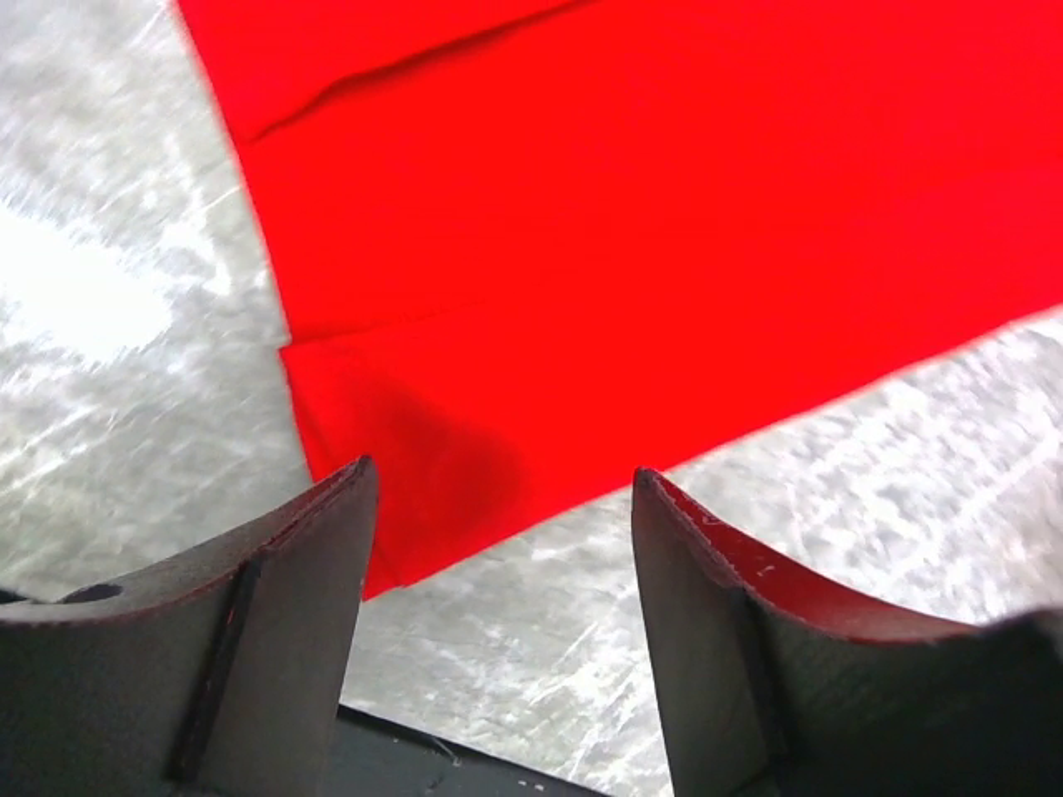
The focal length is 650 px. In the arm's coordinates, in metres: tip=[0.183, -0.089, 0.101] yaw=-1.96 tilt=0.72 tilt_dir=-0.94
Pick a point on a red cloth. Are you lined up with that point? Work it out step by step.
Red cloth: at (585, 241)
Spot straight below the gripper: (407, 387)
Error right in the picture ≈ 0.068 m
Error up in the picture ≈ 0.048 m
Picture right, in the arm's axes = (cos(yaw), sin(yaw)) = (cos(-1.96), sin(-1.96)) = (-0.379, -0.925)
Picture up, in the arm's axes = (-sin(yaw), cos(yaw)) = (0.925, -0.379)
Move = error right × picture right + error up × picture up = 0.068 × (-0.379, -0.925) + 0.048 × (0.925, -0.379) = (0.019, -0.081) m
Target = tip + move = (0.183, -0.089) + (0.019, -0.081) = (0.202, -0.170) m
Length of the move = √(0.019² + (-0.081)²) = 0.083 m
Lined up (within 0.02 m)? 0.083 ≥ 0.02, so no
